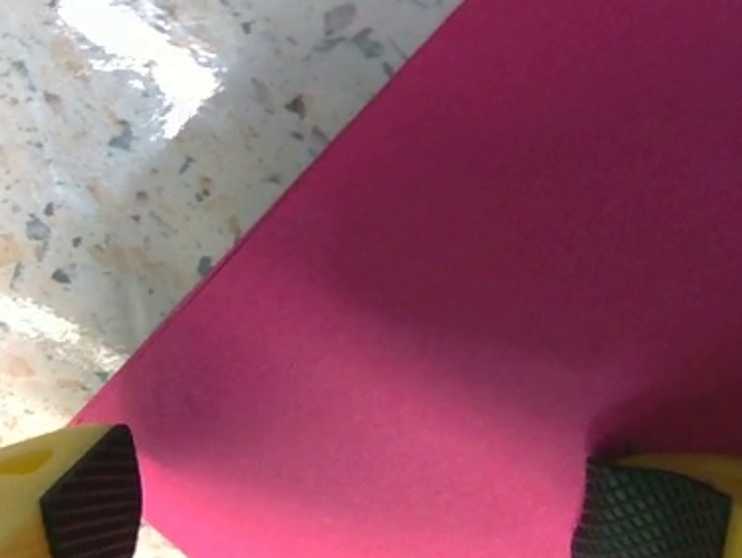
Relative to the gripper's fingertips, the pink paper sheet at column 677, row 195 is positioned 27 millimetres to the right, 38 millimetres up and 4 millimetres back.
